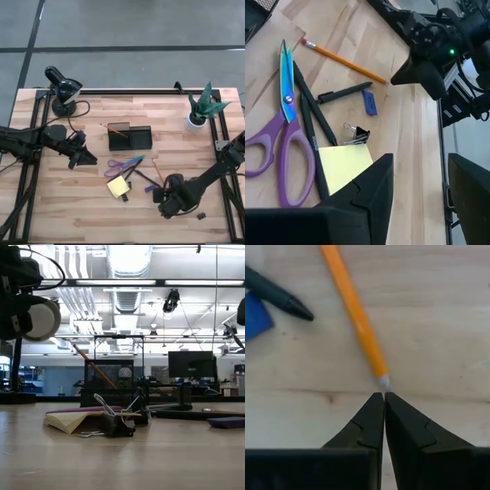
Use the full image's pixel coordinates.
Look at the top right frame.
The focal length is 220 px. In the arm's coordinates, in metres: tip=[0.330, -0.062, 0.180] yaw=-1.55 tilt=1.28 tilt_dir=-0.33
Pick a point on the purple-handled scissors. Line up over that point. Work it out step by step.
Purple-handled scissors: at (284, 147)
Spot straight below the gripper: (262, 238)
Gap right in the picture ≈ -0.019 m (measured in the arm's xy plane; from this camera angle, the point appears right of the landing spot)
Gap up in the picture ≈ 0.083 m
Picture right, in the arm's axes = (cos(yaw), sin(yaw)) = (cos(-1.55), sin(-1.55)) = (0.021, -1.000)
Picture up, in the arm's axes = (-sin(yaw), cos(yaw)) = (1.000, 0.021)
Move = gap right × picture right + gap up × picture up = -0.019 × (0.021, -1.000) + 0.083 × (1.000, 0.021) = (0.083, 0.021) m
New position = tip + move = (0.330, -0.062) + (0.083, 0.021) = (0.413, -0.041) m
Distance to move = √(0.083² + 0.021²) = 0.086 m
Already lined up (within 0.02 m)? 0.086 ≥ 0.02, so no
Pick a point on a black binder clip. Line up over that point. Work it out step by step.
Black binder clip: at (356, 133)
Spot straight below the gripper: (262, 238)
Gap right in the picture ≈ 0.059 m
Gap up in the picture ≈ 0.149 m
Picture right, in the arm's axes = (cos(yaw), sin(yaw)) = (cos(-1.55), sin(-1.55)) = (0.021, -1.000)
Picture up, in the arm's axes = (-sin(yaw), cos(yaw)) = (1.000, 0.021)
Move = gap right × picture right + gap up × picture up = 0.059 × (0.021, -1.000) + 0.149 × (1.000, 0.021) = (0.150, -0.056) m
New position = tip + move = (0.330, -0.062) + (0.150, -0.056) = (0.480, -0.118) m
Distance to move = √(0.150² + (-0.056)²) = 0.160 m
Already lined up (within 0.02 m)? 0.160 ≥ 0.02, so no
